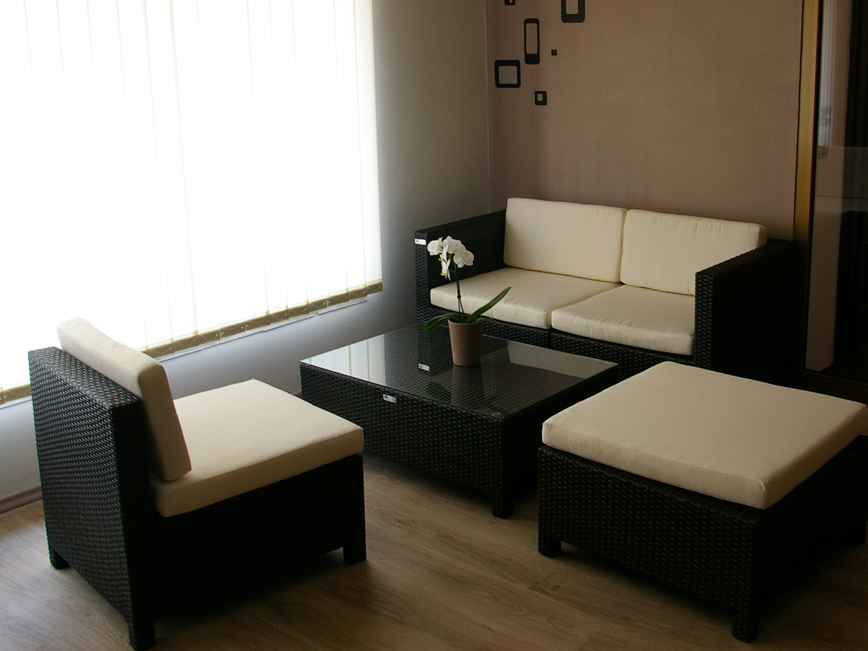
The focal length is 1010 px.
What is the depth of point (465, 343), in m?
3.844
